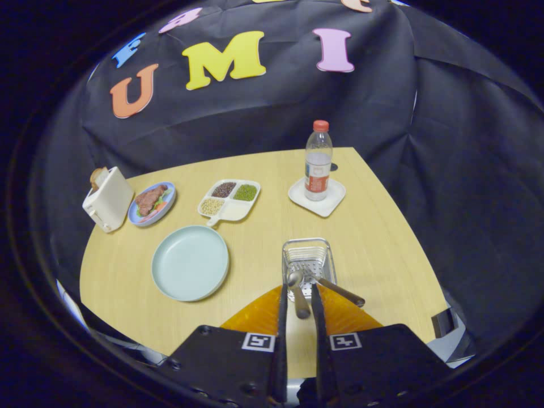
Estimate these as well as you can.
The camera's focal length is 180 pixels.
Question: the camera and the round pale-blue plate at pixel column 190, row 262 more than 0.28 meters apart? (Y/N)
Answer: Y

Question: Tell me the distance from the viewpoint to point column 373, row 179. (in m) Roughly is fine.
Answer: 0.49 meters

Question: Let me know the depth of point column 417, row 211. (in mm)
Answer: 726 millimeters

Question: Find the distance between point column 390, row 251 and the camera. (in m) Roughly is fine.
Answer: 0.32 meters

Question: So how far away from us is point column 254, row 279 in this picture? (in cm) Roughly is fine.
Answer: 33 centimeters

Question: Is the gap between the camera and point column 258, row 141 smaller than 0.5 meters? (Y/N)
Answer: N

